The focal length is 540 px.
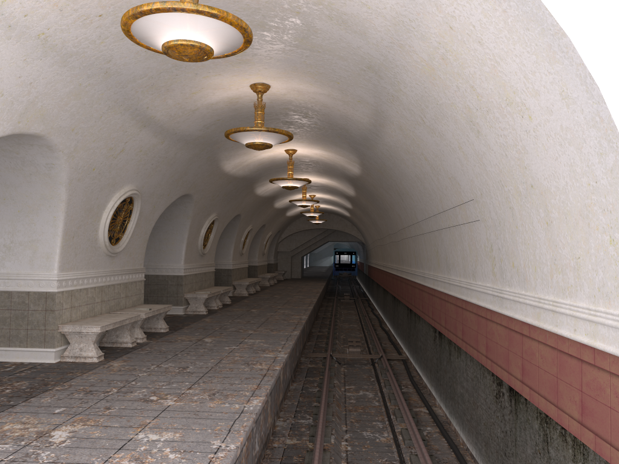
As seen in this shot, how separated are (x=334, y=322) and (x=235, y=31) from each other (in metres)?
16.2

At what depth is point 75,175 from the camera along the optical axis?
23.7ft

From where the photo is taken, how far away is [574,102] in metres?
3.14

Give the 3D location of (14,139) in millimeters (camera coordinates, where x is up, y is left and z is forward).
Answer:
(1082, 3467, 6293)

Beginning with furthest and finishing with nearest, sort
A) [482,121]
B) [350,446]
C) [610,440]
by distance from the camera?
[350,446]
[482,121]
[610,440]

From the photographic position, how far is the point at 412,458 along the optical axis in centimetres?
659

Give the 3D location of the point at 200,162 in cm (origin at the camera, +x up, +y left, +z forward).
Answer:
(143, 223, 1097)

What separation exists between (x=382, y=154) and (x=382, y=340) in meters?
8.28

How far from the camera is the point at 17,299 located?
293 inches

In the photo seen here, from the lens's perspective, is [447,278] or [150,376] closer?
[150,376]

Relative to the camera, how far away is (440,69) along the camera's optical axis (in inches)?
184

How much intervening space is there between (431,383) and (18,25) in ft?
28.6

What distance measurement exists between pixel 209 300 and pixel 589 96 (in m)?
12.8

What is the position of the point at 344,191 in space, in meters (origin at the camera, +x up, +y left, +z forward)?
(1.40, -1.19, 18.41)

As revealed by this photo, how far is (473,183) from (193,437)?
375 cm

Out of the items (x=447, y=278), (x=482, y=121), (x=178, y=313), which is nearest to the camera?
(x=482, y=121)

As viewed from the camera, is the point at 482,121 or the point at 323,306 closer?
the point at 482,121

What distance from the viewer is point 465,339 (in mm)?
7098

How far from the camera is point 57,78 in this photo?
18.3 ft

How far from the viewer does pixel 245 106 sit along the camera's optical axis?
8.83 meters

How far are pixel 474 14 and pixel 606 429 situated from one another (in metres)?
2.78

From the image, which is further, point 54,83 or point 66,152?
point 66,152

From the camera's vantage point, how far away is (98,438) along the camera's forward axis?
174 inches
